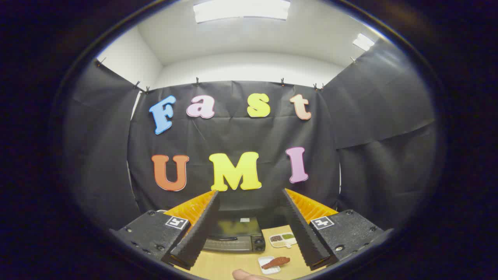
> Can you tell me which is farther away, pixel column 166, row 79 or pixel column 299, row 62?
Pixel column 299, row 62
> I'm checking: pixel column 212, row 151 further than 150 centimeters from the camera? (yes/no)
No
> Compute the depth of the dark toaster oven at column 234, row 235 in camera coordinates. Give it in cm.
41.6 centimeters
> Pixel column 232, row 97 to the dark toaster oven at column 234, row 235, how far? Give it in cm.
107.6 centimeters
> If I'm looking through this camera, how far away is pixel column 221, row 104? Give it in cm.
95.8 centimeters
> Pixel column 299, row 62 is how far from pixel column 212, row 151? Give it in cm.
176.1 centimeters
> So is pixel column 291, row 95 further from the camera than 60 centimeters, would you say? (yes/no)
Yes
